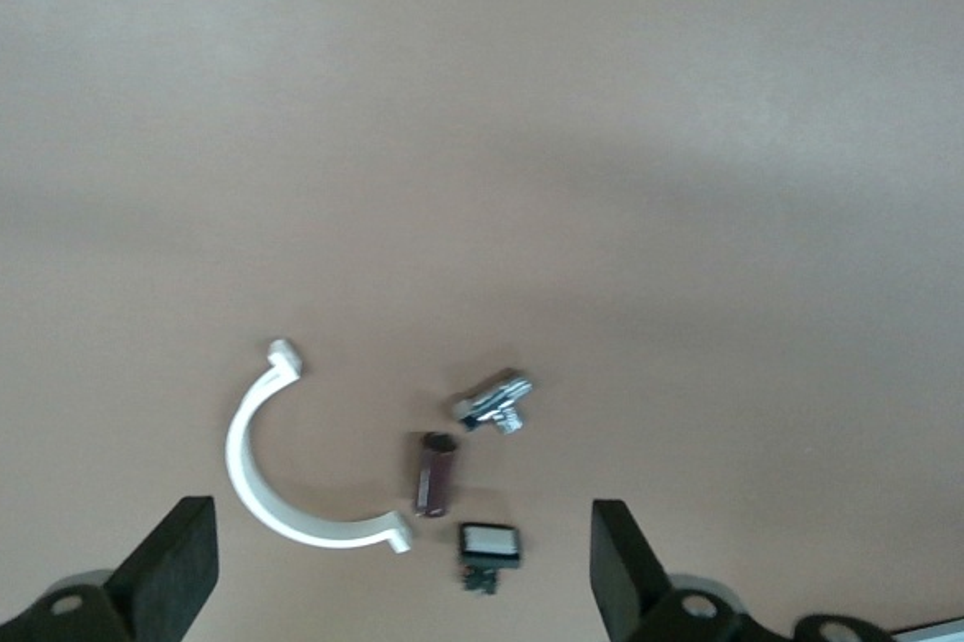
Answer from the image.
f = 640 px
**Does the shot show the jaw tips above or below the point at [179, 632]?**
above

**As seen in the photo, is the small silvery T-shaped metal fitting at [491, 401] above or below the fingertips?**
above

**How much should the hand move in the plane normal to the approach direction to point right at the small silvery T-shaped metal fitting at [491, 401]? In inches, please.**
1.8 in to the right, 1.8 in down

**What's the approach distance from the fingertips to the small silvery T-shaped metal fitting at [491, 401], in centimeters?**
31.4 cm

